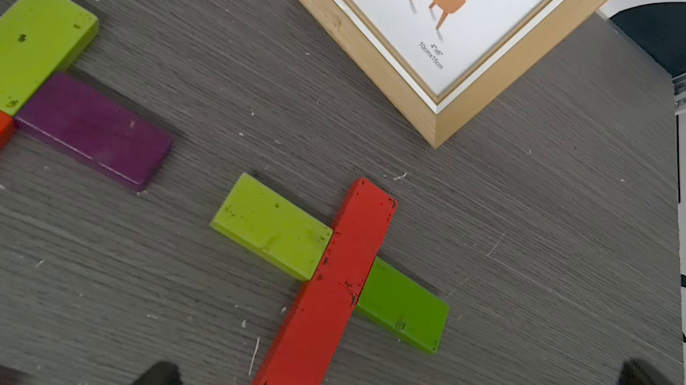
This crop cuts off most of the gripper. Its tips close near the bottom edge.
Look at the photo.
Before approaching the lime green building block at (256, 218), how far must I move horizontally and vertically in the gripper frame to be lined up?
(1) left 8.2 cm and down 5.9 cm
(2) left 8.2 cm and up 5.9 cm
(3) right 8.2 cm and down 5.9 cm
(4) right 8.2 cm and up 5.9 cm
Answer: 1
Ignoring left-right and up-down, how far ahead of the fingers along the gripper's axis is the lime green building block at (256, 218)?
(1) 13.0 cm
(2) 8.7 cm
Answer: 1
